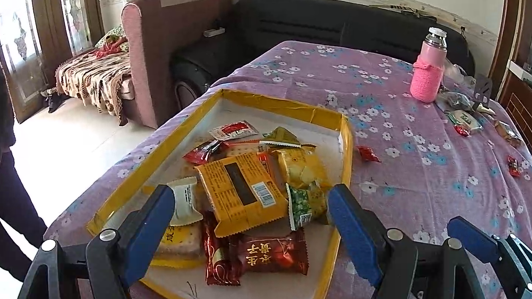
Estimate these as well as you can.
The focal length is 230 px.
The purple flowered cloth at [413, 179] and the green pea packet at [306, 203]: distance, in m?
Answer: 0.198 m
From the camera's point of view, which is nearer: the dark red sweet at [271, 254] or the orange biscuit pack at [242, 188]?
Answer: The dark red sweet
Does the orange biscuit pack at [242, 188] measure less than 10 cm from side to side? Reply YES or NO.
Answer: YES
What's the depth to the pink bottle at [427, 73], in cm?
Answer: 42.2 cm
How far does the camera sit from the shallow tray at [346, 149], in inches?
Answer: 11.6 in
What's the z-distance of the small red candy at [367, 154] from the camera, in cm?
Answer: 30.7 cm
